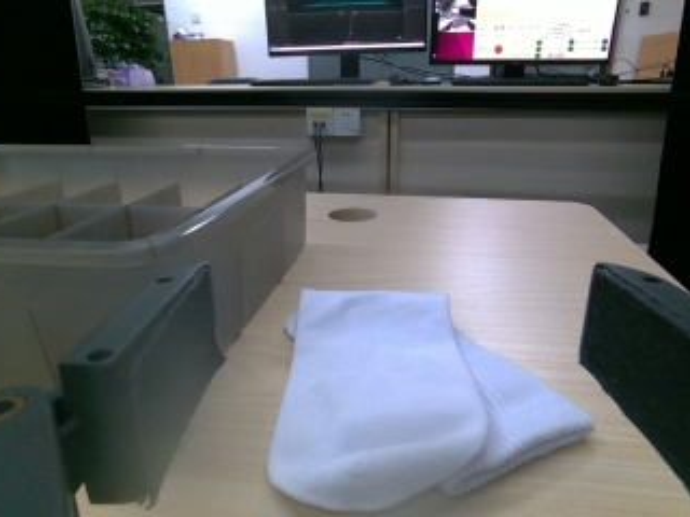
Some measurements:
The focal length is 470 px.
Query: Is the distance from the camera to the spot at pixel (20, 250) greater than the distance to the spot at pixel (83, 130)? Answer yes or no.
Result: no
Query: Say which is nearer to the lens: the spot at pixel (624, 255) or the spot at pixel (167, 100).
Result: Looks like the spot at pixel (624, 255).
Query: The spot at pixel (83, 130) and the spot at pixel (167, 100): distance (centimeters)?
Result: Close to 24.0 cm.
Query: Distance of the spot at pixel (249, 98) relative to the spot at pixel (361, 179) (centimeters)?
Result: Looks like 39.6 cm.
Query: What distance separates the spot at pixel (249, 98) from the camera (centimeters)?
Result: The depth is 131.5 cm.
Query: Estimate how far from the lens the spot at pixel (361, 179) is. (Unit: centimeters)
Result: It's roughly 142.4 cm from the lens.
